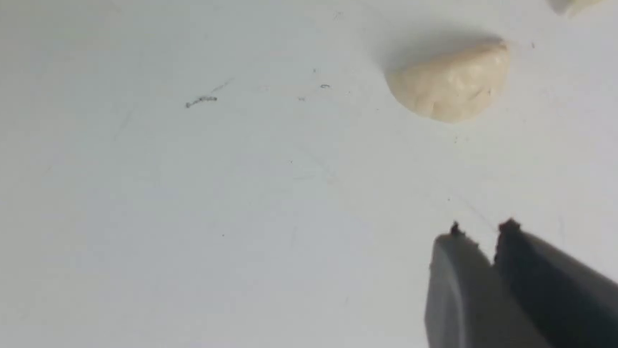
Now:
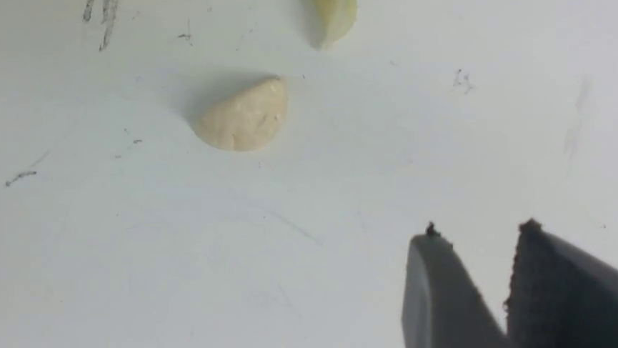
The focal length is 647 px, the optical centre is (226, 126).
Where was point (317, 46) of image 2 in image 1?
[560, 10]
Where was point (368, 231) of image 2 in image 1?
[568, 244]
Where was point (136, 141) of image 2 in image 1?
[324, 85]
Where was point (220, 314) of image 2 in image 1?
[380, 291]
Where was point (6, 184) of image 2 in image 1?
[184, 105]
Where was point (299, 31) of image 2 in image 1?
out of view
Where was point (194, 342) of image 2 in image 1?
[348, 313]
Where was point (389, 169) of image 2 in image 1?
[612, 177]
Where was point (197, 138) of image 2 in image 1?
[392, 96]
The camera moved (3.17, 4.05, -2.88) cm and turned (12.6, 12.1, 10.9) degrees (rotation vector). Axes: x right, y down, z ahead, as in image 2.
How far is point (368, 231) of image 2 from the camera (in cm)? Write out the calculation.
In image 1: (568, 244)
Lens distortion: small
Without the rotation = (568, 244) rotated by (-12.6, -12.1, -10.9) degrees = (450, 328)
Shift in y = 328 - 231 = 97 px
Pixels from centre = 328 - 126 = 202 px
Depth = (focal length * move down - pixels from centre * move ahead) / shift = (647 * 4.05 - 202 * (-2.88)) / 97 = (2620.35 - (-581.76)) / 97 = 3202.11 / 97 = 33.0 cm
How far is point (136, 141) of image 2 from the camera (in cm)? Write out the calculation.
In image 1: (324, 85)
Lens distortion: small
Without the rotation = (324, 85) rotated by (-12.6, -12.1, -10.9) degrees = (191, 223)
Shift in y = 223 - 141 = 82 px
Pixels from centre = 223 - 126 = 97 px
Depth = (focal length * move down - pixels from centre * move ahead) / shift = (647 * 4.05 - 97 * (-2.88)) / 82 = (2620.35 - (-279.36)) / 82 = 2899.71 / 82 = 35.4 cm
